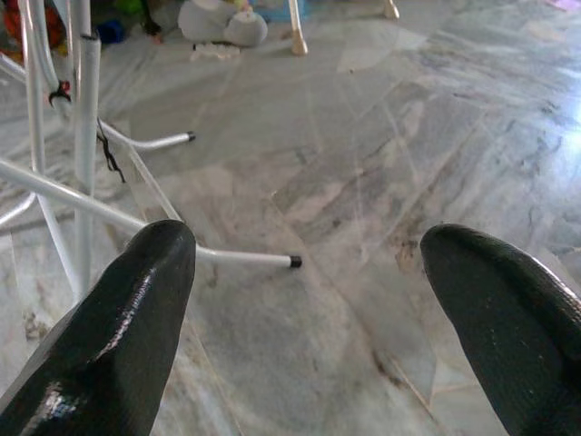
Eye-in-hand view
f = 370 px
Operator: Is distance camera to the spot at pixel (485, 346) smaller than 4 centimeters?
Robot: Nope
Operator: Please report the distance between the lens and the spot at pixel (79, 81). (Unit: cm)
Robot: Depth: 44 centimeters.
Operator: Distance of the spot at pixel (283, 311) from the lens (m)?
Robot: 0.79 meters, roughly.
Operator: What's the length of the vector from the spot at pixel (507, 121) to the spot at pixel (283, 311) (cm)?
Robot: 96 centimeters or so.
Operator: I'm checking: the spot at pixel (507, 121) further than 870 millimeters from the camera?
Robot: Yep
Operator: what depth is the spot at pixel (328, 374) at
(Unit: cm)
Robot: Maybe 71 centimeters.
